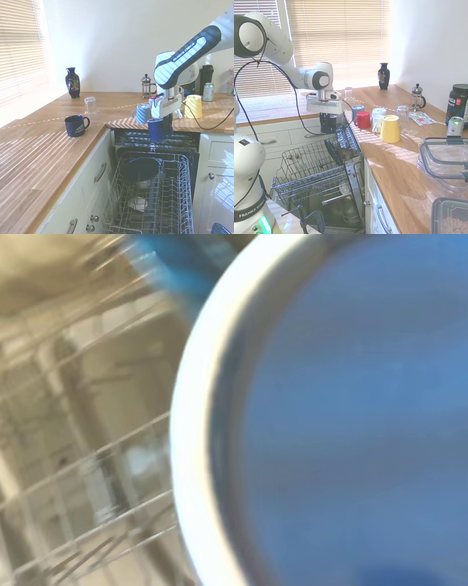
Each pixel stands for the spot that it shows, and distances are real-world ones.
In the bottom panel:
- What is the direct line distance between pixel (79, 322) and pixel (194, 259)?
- 0.30 metres
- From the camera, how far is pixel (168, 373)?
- About 0.58 metres from the camera.
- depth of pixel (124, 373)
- Roughly 0.58 metres from the viewpoint.
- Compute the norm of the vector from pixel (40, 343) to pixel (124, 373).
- It's about 0.09 metres.
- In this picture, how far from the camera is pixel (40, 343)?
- I'd say 0.60 metres.
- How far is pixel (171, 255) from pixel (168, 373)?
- Somewhere around 0.27 metres.
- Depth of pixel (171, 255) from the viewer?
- Roughly 0.31 metres from the viewpoint.
